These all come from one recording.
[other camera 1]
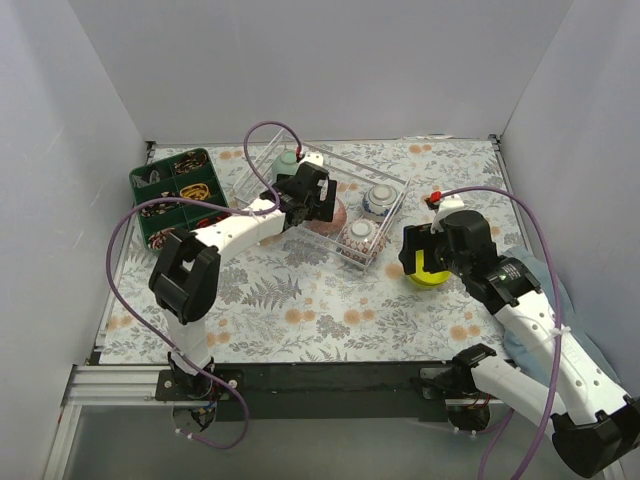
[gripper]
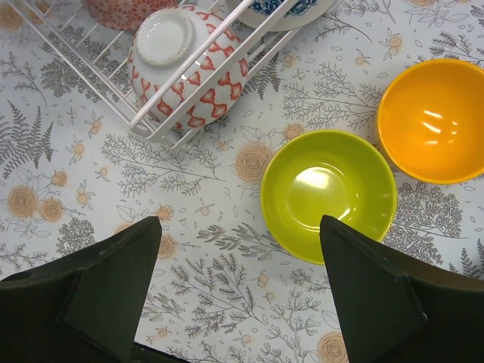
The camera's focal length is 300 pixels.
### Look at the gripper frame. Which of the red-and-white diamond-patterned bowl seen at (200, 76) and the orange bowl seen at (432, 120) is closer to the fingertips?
the red-and-white diamond-patterned bowl

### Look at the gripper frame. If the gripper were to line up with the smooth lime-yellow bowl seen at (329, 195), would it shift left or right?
right

